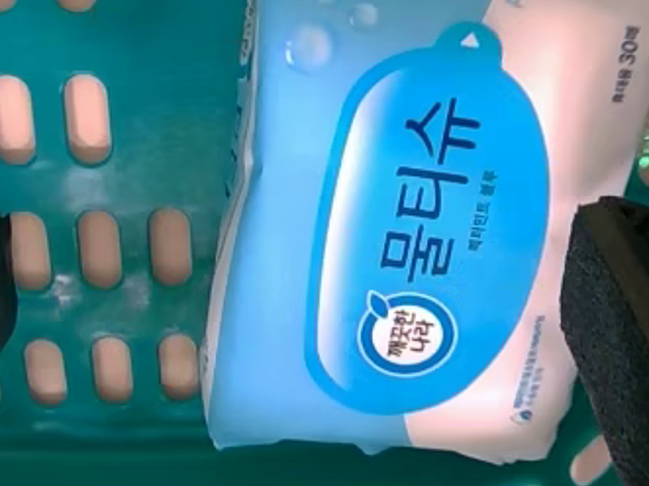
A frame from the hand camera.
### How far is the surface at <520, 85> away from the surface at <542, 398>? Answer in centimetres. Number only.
7.2

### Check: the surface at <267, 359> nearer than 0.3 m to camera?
Yes

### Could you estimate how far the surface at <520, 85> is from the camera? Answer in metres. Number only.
0.137

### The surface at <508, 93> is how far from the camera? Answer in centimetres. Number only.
13.8

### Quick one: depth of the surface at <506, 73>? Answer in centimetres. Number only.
13.6

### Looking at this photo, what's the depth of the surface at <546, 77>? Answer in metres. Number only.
0.137

